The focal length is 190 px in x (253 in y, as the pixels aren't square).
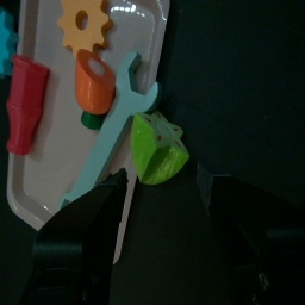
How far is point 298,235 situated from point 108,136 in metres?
0.18

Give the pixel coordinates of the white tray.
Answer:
(48, 131)

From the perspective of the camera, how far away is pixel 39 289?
6.6 centimetres

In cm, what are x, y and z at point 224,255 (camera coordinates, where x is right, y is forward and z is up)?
(4.1, 10.6, -4.4)

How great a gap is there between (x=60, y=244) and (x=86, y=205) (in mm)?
22

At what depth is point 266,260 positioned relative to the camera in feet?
0.23

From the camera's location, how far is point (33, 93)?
0.787ft

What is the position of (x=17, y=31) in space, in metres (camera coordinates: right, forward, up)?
(-0.183, 0.251, 0.123)

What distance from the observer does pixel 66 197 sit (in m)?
0.24

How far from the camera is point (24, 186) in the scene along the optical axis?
28.2cm

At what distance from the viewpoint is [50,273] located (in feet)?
0.23

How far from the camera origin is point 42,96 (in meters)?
0.26

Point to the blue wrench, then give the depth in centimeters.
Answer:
(105,131), 21.7 centimeters

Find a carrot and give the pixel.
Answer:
[93, 84]

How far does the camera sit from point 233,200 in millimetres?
92

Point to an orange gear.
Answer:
[81, 24]
